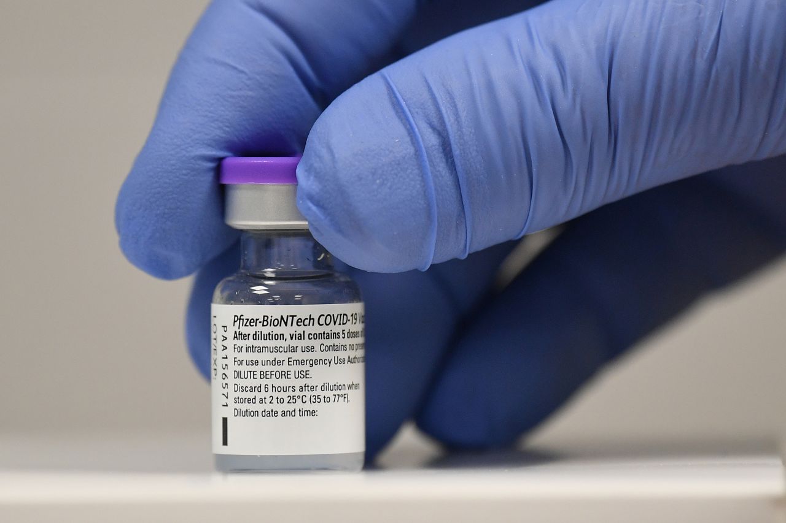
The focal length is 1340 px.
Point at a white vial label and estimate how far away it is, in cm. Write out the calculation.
Position in the image: (288, 378)
Opposite edges: (212, 375), (365, 383)
Span in the image = √((365 − 212)² + (383 − 375)²) = 153 px
Real span ≈ 1.6 cm
Distance = focal length × real span ÷ span in the image = 1340 × 1.6 ÷ 153 = 14.0 cm
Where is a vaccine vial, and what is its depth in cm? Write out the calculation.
Position in the image: (284, 336)
Opposite edges: (265, 159), (298, 468)
Span in the image = √((298 − 265)² + (468 − 159)²) = 311 px
Real span ≈ 3.3 cm
Distance = focal length × real span ÷ span in the image = 1340 × 3.3 ÷ 311 = 14.2 cm
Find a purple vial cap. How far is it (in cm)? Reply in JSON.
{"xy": [258, 170], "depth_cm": 14.3}
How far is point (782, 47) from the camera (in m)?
0.143
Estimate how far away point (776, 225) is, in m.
0.190
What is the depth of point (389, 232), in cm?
13.9
